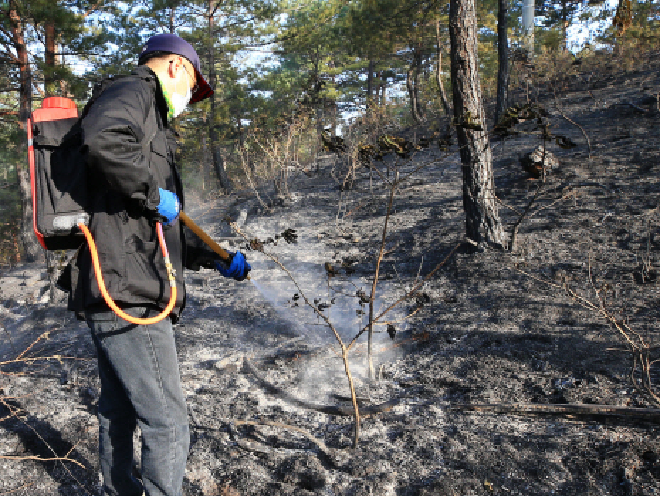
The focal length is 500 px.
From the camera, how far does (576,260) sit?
14.1 feet

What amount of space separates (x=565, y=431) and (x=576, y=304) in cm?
148

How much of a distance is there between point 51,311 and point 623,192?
6.79 m

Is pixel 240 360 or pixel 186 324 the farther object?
pixel 186 324

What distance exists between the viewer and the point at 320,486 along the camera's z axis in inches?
88.5

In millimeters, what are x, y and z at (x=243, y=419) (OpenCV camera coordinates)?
(-494, 982, 2857)

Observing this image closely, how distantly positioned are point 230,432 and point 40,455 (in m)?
0.99

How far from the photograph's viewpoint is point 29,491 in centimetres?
237

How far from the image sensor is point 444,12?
38.6 feet

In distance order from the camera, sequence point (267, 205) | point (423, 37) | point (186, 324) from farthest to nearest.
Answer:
point (423, 37) → point (267, 205) → point (186, 324)

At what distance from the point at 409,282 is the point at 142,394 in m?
3.33

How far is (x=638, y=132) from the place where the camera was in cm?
692

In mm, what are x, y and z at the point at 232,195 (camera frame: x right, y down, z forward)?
(-2503, -1342, 12898)

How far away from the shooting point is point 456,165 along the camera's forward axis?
8430mm

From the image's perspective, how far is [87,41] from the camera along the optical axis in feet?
30.1

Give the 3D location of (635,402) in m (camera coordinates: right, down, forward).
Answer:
(1.53, 0.78, 2.46)

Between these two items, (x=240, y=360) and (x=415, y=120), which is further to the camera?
(x=415, y=120)

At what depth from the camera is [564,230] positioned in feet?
16.1

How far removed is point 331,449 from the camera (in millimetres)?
2488

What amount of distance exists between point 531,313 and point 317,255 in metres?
2.96

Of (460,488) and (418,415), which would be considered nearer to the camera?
(460,488)

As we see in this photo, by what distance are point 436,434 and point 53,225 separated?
6.48ft

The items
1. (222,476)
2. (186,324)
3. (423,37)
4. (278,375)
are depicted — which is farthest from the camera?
(423,37)
